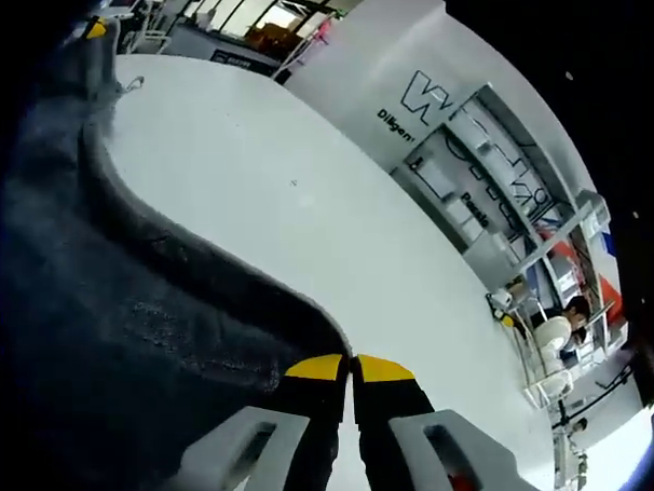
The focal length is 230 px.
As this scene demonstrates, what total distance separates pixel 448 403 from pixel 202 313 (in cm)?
30.8

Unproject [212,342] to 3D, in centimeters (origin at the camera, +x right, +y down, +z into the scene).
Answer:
(-7.5, 6.2, 12.4)

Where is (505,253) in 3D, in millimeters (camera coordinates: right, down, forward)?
(1823, 70, 1819)

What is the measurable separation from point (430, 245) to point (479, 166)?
207.0cm

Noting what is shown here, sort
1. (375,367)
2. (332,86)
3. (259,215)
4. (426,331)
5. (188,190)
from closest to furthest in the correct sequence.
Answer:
(375,367) → (188,190) → (259,215) → (426,331) → (332,86)

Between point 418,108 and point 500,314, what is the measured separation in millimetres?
2219

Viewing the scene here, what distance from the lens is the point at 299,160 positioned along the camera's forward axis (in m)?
0.402

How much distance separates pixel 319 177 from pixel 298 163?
0.047 meters

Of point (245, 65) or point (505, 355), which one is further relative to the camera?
point (245, 65)

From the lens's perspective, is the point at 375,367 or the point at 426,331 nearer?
the point at 375,367

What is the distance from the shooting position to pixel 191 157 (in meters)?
0.228

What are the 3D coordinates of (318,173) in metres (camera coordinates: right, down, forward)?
(-0.016, -0.136, 0.416)

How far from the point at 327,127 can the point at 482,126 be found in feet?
6.932

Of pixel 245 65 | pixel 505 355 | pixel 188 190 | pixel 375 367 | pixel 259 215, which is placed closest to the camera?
pixel 375 367

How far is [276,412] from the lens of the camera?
6.1 cm

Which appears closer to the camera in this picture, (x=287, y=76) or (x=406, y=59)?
(x=406, y=59)

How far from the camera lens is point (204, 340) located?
0.401 ft

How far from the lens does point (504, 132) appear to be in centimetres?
165.0

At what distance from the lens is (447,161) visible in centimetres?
207.1

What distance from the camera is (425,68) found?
1.731 m

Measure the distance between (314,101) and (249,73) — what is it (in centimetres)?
175.7

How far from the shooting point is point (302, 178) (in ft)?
1.182

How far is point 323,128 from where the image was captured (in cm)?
67.5
